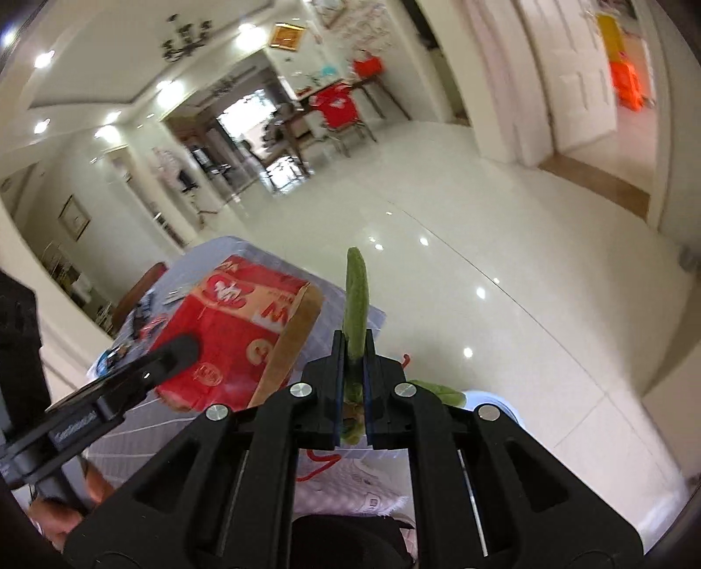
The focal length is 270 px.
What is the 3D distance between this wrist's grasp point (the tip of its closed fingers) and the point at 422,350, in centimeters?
80.7

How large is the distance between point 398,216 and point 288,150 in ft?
6.301

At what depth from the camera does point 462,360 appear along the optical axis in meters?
0.769

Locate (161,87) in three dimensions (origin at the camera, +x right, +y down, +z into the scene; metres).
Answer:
(-2.881, -2.744, 2.567)

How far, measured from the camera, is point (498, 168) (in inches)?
53.14

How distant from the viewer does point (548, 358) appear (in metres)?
0.617

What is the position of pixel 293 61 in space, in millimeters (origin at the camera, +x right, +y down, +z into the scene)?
(-914, -3210, 3168)

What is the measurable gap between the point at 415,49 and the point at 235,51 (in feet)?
9.564

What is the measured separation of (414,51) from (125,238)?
11.803 feet

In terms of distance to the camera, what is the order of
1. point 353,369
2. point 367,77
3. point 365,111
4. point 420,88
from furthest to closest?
point 365,111
point 367,77
point 420,88
point 353,369

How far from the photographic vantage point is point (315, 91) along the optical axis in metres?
3.388

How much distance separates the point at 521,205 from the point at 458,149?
0.872m

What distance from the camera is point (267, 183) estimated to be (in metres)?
3.534

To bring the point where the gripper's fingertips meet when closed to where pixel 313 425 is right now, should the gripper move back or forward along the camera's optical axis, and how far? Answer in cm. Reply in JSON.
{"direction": "back", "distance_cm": 6.1}

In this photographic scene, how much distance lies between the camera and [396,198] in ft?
5.304

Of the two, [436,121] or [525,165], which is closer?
[525,165]

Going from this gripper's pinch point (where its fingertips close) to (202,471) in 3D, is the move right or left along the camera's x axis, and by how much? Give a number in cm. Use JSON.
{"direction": "left", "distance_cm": 3.7}

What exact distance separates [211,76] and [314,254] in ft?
12.083

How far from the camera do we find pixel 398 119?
9.474 feet

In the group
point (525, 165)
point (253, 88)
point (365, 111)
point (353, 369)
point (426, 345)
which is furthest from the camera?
point (253, 88)

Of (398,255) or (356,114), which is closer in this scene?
(398,255)

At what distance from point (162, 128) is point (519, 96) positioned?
4472 millimetres

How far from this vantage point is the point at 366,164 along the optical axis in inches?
88.03

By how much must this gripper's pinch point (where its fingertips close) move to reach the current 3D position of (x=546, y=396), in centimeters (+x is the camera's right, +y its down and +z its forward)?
(54.2, 32.1, 41.8)

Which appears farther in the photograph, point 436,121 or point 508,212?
point 436,121

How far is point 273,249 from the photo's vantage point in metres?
1.914

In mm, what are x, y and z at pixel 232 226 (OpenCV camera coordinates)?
(-1398, -504, 2909)
